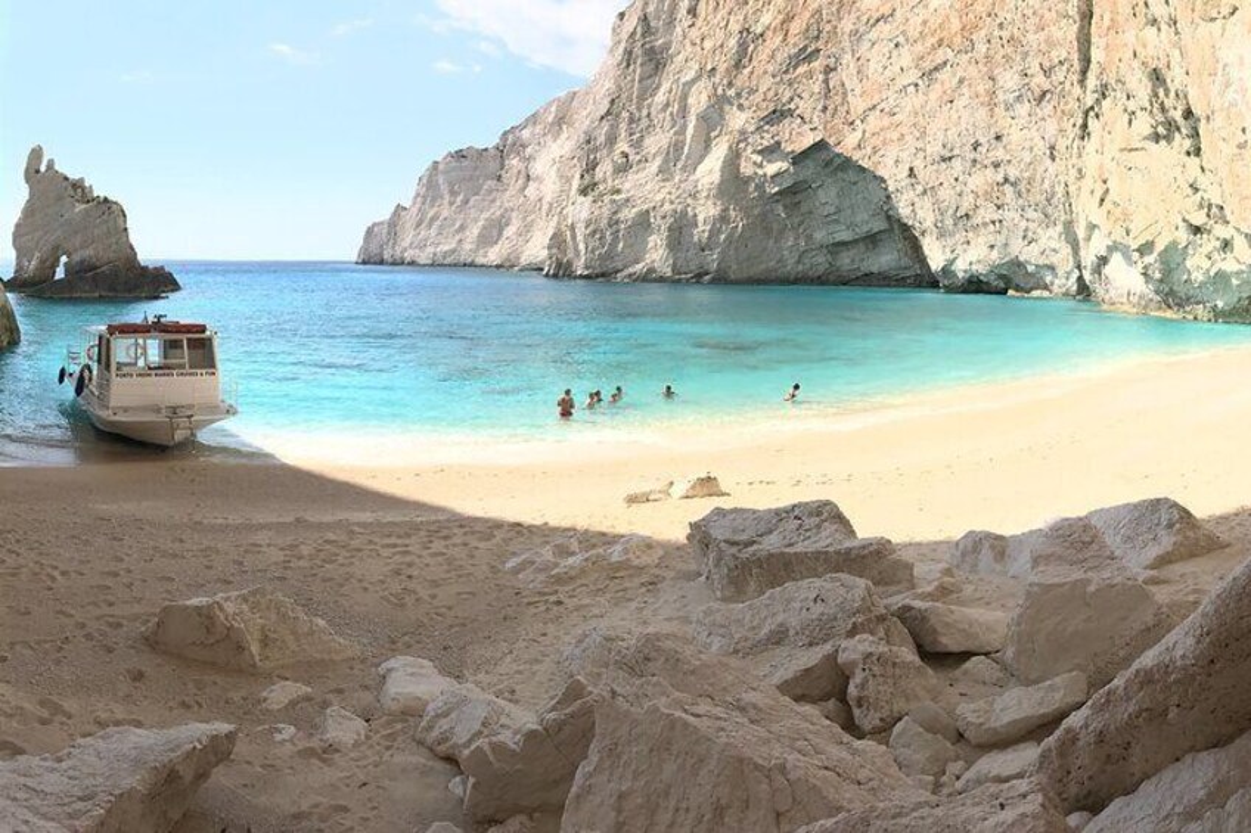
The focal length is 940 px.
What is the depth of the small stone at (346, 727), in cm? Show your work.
Endpoints: (321, 717), (364, 739)
True size ≈ 23.2 cm
Size in pixels = √((364 - 321)² + (739 - 717)²) = 48 px
Distance = focal length · true size / size in pixels = 940 · 23.2 / 48 = 454.3 cm
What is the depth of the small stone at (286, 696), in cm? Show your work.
Endpoints: (260, 707), (311, 688)
True size ≈ 27.8 cm
Size in pixels = √((311 - 260)² + (707 - 688)²) = 54 px
Distance = focal length · true size / size in pixels = 940 · 27.8 / 54 = 483.9 cm
